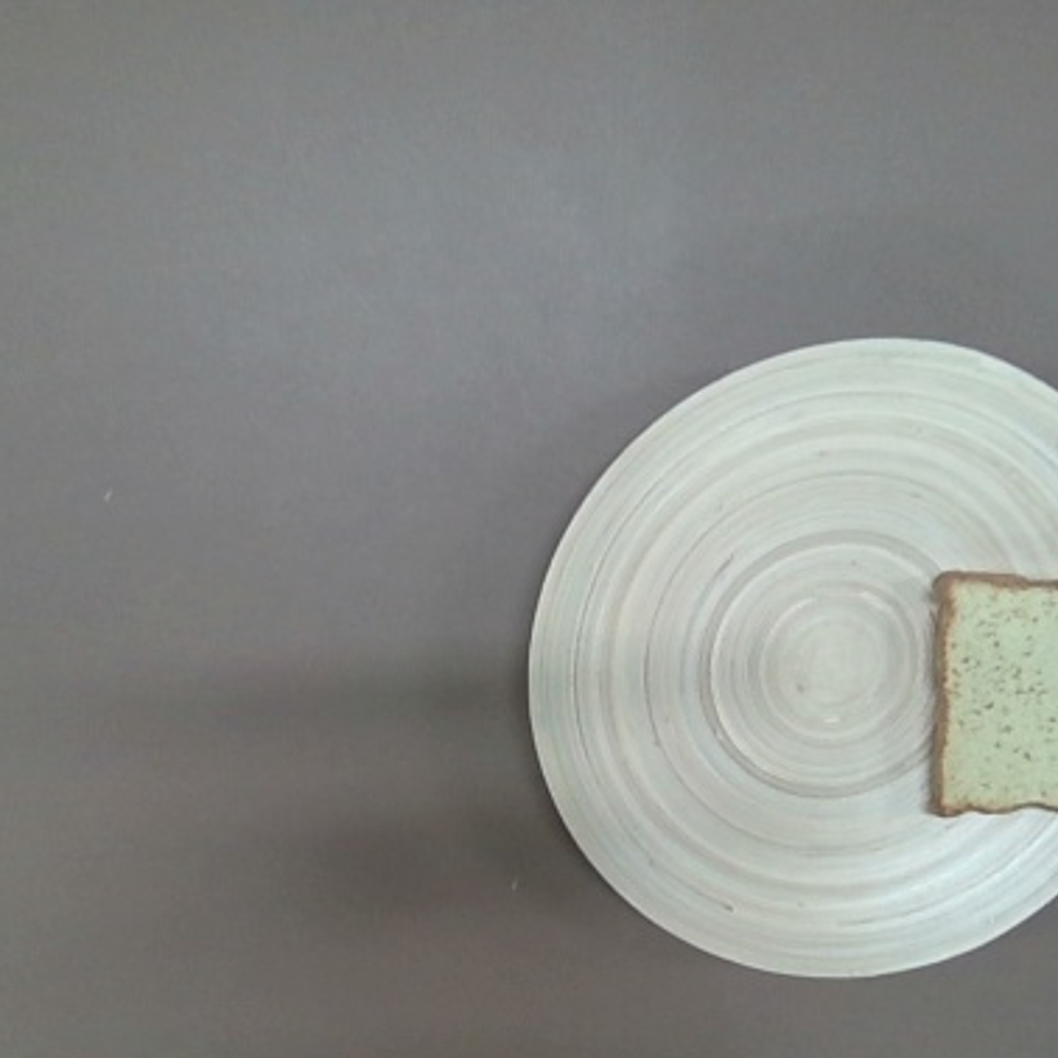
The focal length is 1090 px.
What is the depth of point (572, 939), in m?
0.566
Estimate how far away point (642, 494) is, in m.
0.490
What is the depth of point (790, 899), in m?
0.535
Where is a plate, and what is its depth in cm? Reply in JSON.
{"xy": [773, 673], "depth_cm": 52.7}
